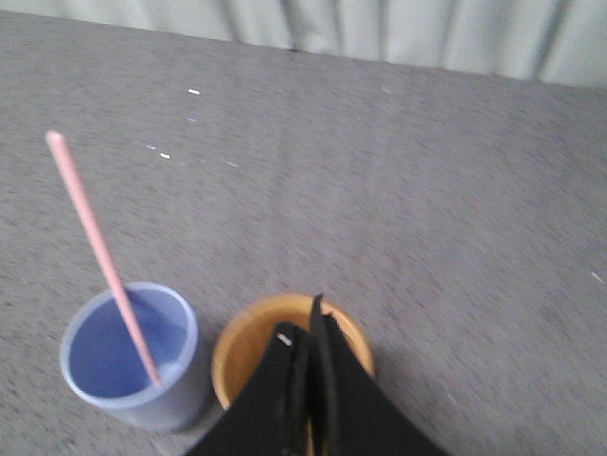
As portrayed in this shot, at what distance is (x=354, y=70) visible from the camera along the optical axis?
61.4 centimetres

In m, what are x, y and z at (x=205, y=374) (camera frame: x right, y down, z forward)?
(-0.065, 0.097, 0.345)

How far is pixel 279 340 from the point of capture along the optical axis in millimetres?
102

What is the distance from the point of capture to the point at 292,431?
0.242 ft

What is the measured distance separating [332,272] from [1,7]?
643 mm

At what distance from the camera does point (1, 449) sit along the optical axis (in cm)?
38.0

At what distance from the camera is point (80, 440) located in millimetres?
381

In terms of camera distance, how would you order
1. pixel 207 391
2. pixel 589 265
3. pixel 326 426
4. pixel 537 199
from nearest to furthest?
pixel 326 426
pixel 207 391
pixel 589 265
pixel 537 199

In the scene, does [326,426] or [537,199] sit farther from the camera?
[537,199]

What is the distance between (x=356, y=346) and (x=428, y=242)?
0.21 meters

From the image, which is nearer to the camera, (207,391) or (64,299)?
(207,391)

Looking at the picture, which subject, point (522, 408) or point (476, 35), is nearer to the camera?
point (522, 408)

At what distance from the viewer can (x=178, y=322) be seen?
0.35 metres

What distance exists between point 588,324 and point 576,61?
0.30 m

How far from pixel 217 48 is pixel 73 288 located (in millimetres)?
355

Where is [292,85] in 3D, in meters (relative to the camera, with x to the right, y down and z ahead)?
(-0.013, -0.167, 0.604)

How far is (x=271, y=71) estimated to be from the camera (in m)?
0.62

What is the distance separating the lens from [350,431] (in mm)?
72

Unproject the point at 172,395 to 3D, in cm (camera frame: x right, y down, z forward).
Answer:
(-7.7, 9.8, 30.5)

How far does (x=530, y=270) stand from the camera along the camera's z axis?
0.45 m

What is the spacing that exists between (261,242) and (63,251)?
18.5 centimetres

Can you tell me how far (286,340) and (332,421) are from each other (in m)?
0.03

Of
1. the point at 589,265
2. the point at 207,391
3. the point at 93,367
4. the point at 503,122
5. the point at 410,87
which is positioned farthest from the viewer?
the point at 410,87
